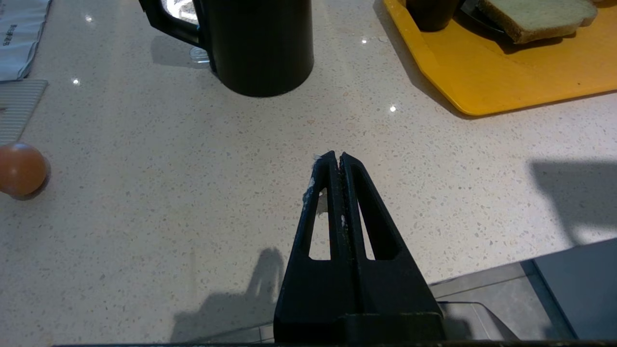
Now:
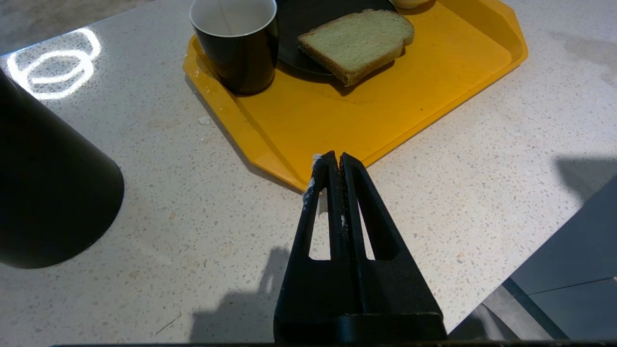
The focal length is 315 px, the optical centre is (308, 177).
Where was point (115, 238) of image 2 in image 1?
[301, 95]
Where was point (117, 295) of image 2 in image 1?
[296, 130]
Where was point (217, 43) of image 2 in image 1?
out of view
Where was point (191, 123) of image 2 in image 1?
[371, 38]
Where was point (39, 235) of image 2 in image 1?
[269, 64]
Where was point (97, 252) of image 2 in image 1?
[286, 100]
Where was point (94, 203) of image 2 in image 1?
[301, 61]
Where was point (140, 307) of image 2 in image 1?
[311, 143]
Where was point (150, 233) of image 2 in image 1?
[327, 100]
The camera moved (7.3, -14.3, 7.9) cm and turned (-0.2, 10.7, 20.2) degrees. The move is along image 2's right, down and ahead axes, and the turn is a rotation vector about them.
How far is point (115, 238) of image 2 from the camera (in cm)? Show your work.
Match in image 1: (301, 95)
Lens distortion: small
With the camera's turn undone = (301, 95) rotated by (0.2, -10.7, -20.2) degrees = (213, 110)
Parallax in y = 110 - 238 = -128 px
Pixels from centre = 110 - 177 = -67 px
Depth = (focal length * move down - pixels from centre * move ahead) / parallax = (315 * (-14.3) - (-67) * 7.9) / (-128) = (-4504.5 - (-529.3)) / (-128) = -3975.2 / (-128) = 31.1 cm
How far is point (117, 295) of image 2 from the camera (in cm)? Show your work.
Match in image 1: (296, 130)
Lens distortion: small
With the camera's turn undone = (296, 130) rotated by (0.2, -10.7, -20.2) degrees = (221, 145)
Parallax in y = 145 - 295 = -150 px
Pixels from centre = 145 - 177 = -32 px
Depth = (focal length * move down - pixels from centre * move ahead) / parallax = (315 * (-14.3) - (-32) * 7.9) / (-150) = (-4504.5 - (-252.8)) / (-150) = -4251.7 / (-150) = 28.3 cm
